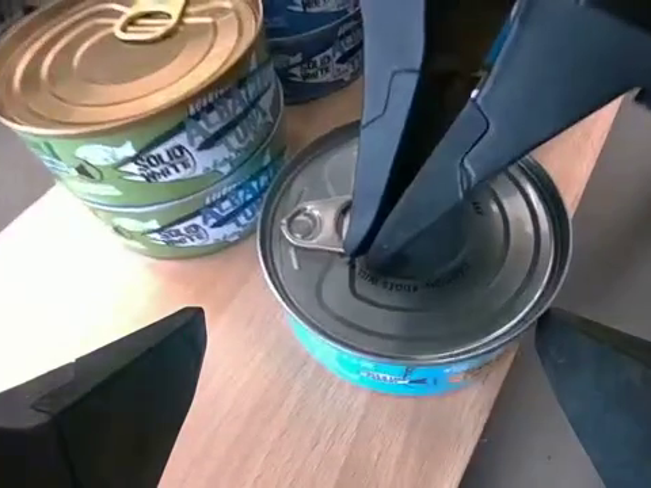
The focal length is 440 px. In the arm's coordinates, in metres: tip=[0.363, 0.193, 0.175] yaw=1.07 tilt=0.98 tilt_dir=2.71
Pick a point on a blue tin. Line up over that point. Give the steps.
Blue tin: at (418, 293)
Where the gripper would land: (374, 327)
Gap right in the picture ≈ 0.011 m
Gap up in the picture ≈ 0.008 m
Picture right, in the arm's axes = (cos(yaw), sin(yaw)) = (cos(1.07), sin(1.07)) = (0.480, 0.877)
Picture up, in the arm's axes = (-sin(yaw), cos(yaw)) = (-0.877, 0.480)
Move = gap right × picture right + gap up × picture up = 0.011 × (0.480, 0.877) + 0.008 × (-0.877, 0.480) = (-0.002, 0.013) m
New position = tip + move = (0.363, 0.193) + (-0.002, 0.013) = (0.361, 0.206) m
Distance to move = √((-0.002)² + 0.013²) = 0.013 m
Already lined up (within 0.02 m)? 0.013 < 0.02, so yes
